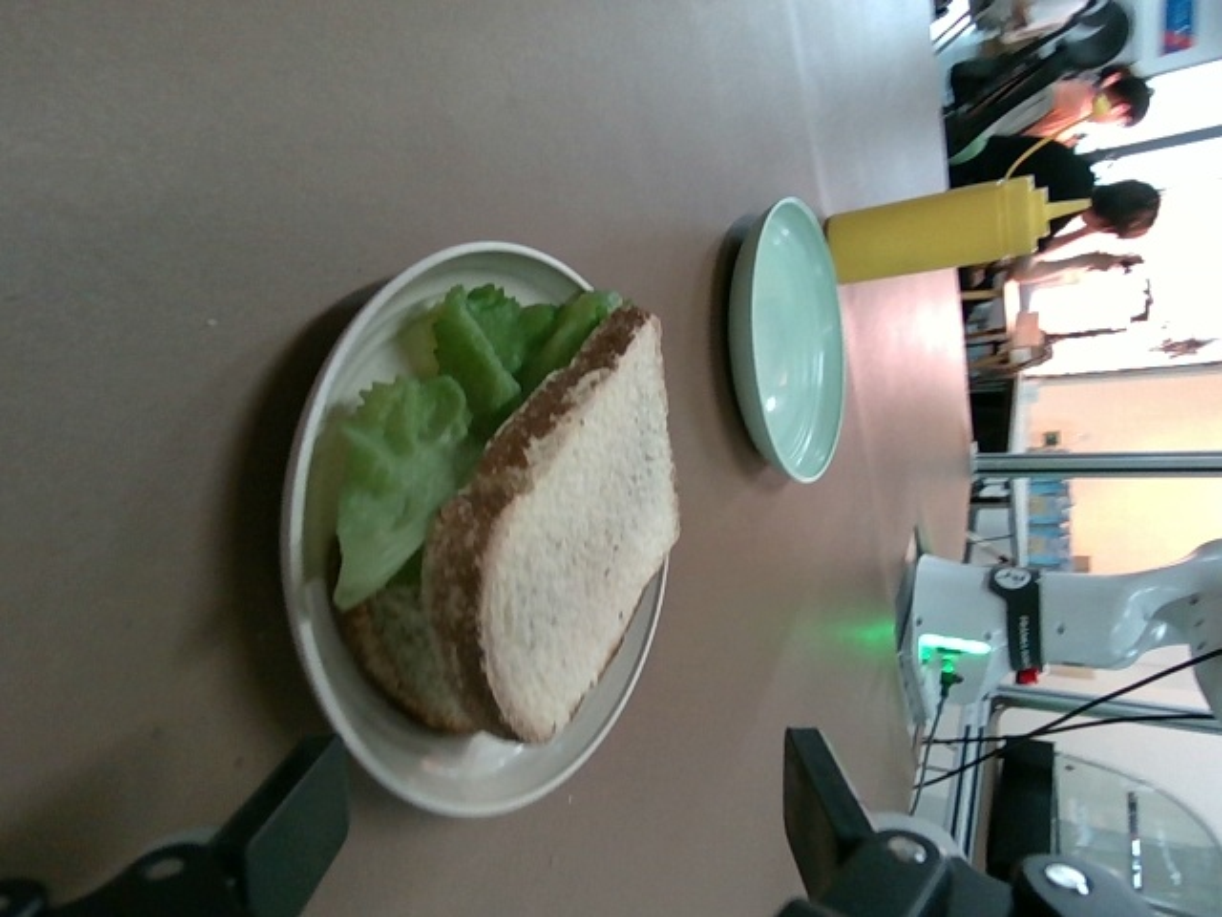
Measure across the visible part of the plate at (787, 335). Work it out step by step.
Real span ≈ 19.4 cm
Edges: (773, 206), (798, 480)
Span in pixels = √((798 - 773)² + (480 - 206)²) = 275 px
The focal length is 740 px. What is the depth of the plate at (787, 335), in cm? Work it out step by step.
Distance = focal length × real span / span in pixels = 740 × 19.4 / 275 = 52.2 cm
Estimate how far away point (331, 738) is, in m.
0.145
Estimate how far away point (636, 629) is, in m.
0.337
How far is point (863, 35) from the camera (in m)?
0.849
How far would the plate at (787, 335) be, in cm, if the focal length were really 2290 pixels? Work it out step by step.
Distance = focal length × real span / span in pixels = 2290 × 19.4 / 275 = 161.5 cm
